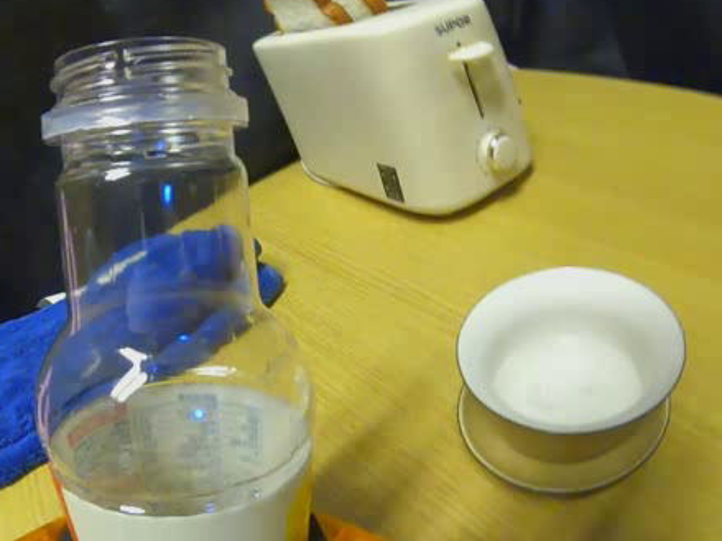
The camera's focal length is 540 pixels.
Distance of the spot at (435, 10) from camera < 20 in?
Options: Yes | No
Yes
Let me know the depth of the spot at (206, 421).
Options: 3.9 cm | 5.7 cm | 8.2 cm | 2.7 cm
8.2 cm
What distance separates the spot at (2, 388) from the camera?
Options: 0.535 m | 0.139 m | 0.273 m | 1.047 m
0.273 m
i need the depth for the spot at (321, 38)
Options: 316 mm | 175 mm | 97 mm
316 mm
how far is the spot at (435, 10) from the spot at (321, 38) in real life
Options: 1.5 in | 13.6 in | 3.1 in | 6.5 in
3.1 in
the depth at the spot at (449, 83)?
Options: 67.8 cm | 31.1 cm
31.1 cm
